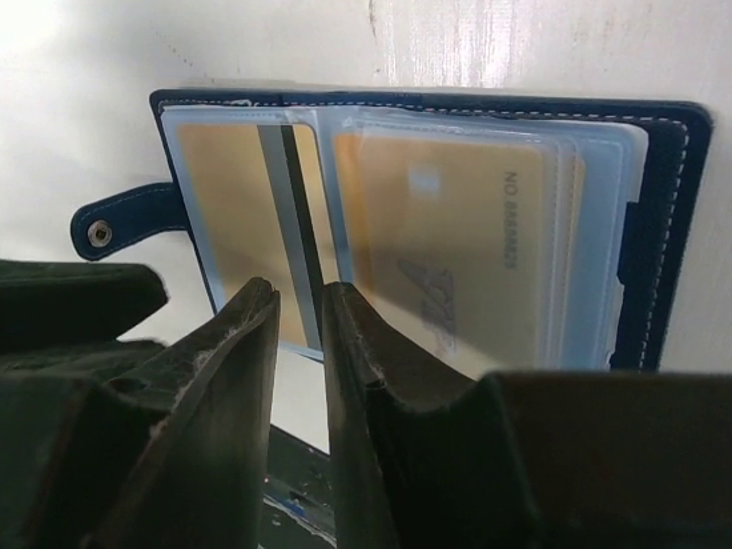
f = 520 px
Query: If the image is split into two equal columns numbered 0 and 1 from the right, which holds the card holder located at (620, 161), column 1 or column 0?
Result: column 0
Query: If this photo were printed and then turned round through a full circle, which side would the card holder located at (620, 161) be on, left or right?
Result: right
